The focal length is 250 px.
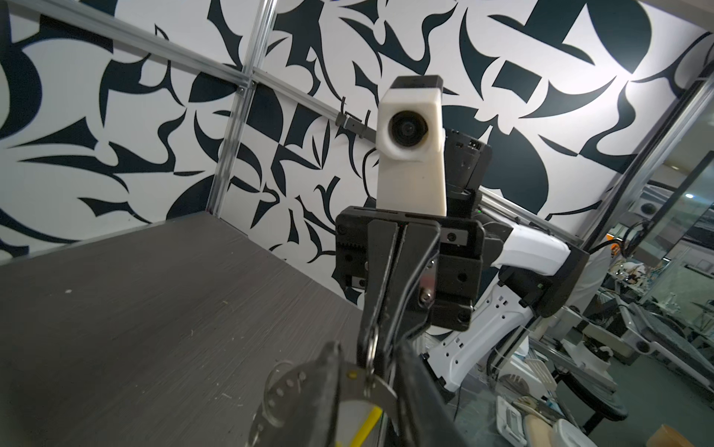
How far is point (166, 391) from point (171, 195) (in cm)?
51.9

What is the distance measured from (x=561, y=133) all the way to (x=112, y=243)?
1.081 meters

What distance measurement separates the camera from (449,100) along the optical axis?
0.656 metres

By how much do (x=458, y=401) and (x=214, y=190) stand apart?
925 mm

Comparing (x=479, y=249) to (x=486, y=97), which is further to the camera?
(x=486, y=97)

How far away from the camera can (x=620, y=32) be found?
550 mm

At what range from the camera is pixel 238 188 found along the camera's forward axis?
33.77 inches

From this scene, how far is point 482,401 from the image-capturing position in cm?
64.1

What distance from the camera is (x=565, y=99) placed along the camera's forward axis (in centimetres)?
59.7

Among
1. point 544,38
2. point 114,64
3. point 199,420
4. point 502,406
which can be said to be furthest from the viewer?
point 502,406

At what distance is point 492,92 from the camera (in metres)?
0.630

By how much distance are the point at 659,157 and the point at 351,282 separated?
77.0 centimetres

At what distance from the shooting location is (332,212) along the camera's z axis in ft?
2.603

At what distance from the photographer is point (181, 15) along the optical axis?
1.761 feet

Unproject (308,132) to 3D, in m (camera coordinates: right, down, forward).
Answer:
(-0.176, -0.233, 0.763)

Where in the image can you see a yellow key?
(367, 421)

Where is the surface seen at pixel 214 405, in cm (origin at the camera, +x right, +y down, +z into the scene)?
(-23.9, 28.2, 39.2)

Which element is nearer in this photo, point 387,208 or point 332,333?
point 387,208
